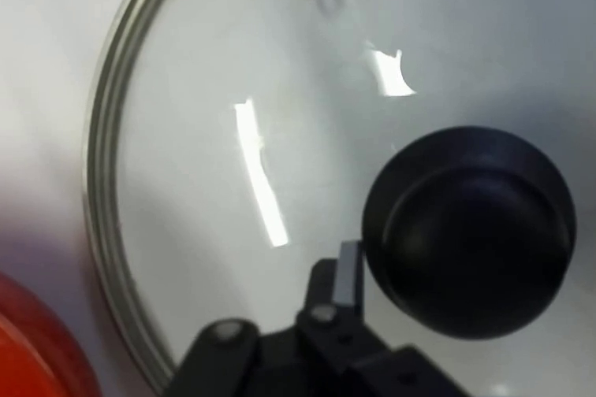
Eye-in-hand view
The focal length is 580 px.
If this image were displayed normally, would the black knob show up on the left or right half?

Right.

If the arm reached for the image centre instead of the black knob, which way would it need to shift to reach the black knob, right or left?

Right.

